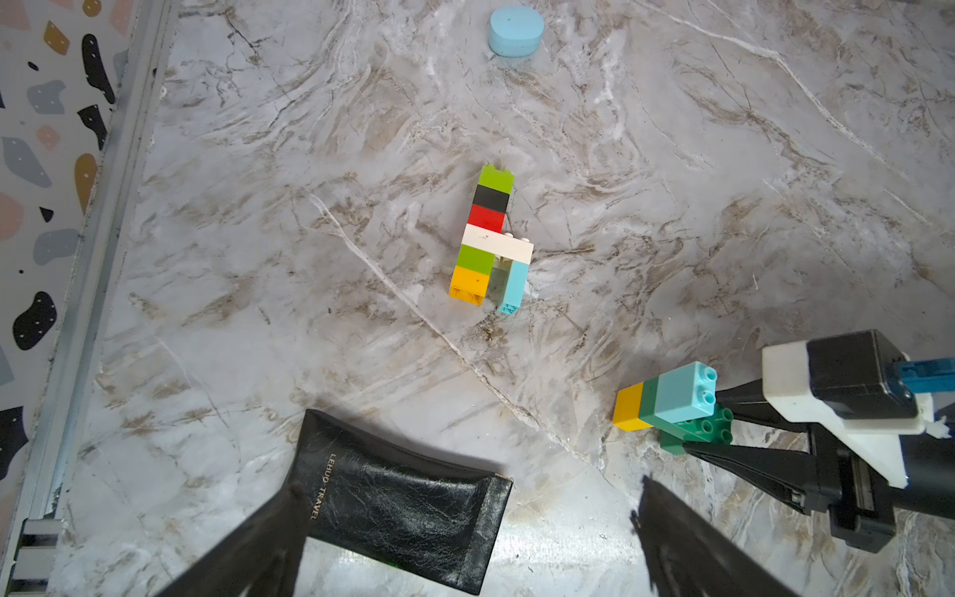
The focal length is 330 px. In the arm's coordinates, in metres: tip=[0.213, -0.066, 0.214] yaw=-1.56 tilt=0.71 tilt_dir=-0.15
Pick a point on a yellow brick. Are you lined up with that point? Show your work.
Yellow brick: pixel (469, 282)
Where the gripper would land if lowered straight down: (440, 428)
Gap right in the image ≈ 0.021 m
Gap up in the image ≈ 0.118 m
Image right, in the arm's axes = (cos(yaw), sin(yaw)) = (cos(-1.56), sin(-1.56)) = (0.011, -1.000)
Image up, in the arm's axes = (-sin(yaw), cos(yaw)) = (1.000, 0.011)
Move = gap right * image right + gap up * image up = 0.021 * (0.011, -1.000) + 0.118 * (1.000, 0.011) = (0.118, -0.020) m
Goal = tip + move = (0.213, -0.066) + (0.118, -0.020) = (0.331, -0.086) m
Distance to move = sqrt(0.118^2 + (-0.020)^2) = 0.120 m
Lined up (within 0.02 m)? 0.120 >= 0.02, so no
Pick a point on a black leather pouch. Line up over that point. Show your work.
Black leather pouch: pixel (409, 508)
Where the gripper would land if lowered straight down: (440, 428)
Gap right in the image ≈ -0.025 m
Gap up in the image ≈ -0.055 m
Image right, in the arm's axes = (cos(yaw), sin(yaw)) = (cos(-1.56), sin(-1.56)) = (0.011, -1.000)
Image up, in the arm's axes = (-sin(yaw), cos(yaw)) = (1.000, 0.011)
Move = gap right * image right + gap up * image up = -0.025 * (0.011, -1.000) + (-0.055) * (1.000, 0.011) = (-0.055, 0.024) m
Goal = tip + move = (0.213, -0.066) + (-0.055, 0.024) = (0.158, -0.042) m
Distance to move = sqrt((-0.055)^2 + 0.024^2) = 0.060 m
Already lined up (within 0.02 m)? 0.060 >= 0.02, so no
